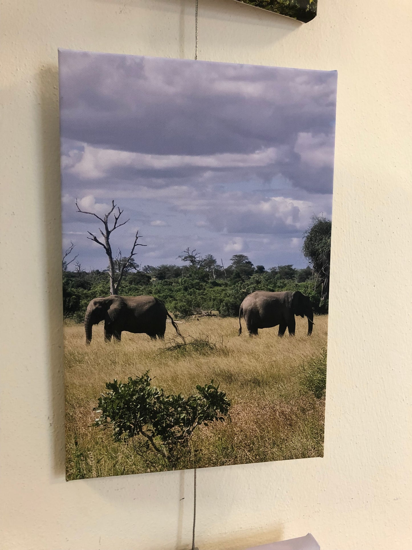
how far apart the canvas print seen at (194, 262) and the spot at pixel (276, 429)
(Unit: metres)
0.292 meters.

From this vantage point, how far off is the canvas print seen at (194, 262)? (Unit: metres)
0.799 meters.

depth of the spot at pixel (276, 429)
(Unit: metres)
0.846 meters.

